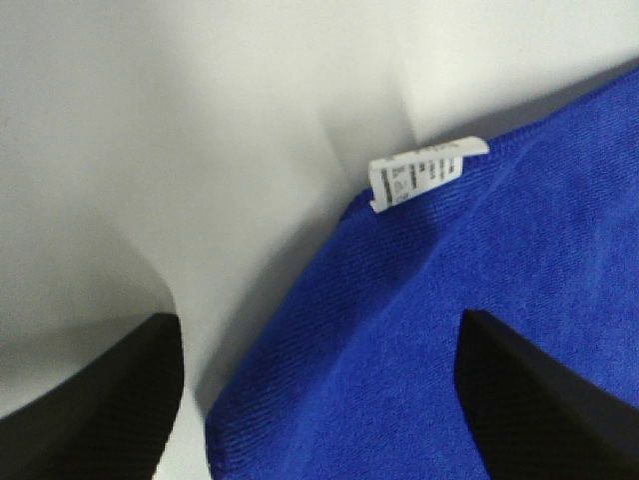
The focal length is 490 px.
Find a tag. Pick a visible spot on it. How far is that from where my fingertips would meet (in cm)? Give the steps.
Where the fingertips would meet: at (317, 347), depth ≈ 12.1 cm
Tag: at (424, 170), depth ≈ 12.2 cm
Ahead = object depth - fingertip depth = 12.2 - 12.1 = 0.1 cm
Right of the fingertips ≈ 2.7 cm
Down from the fingertips ≈ -4.3 cm
Total distance = √(ahead² + right² + down²) = √(0.1² + 2.7² + (-4.3)²) = 5.1 cm
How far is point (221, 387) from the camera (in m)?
0.136
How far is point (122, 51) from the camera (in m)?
0.107
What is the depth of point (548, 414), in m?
0.080
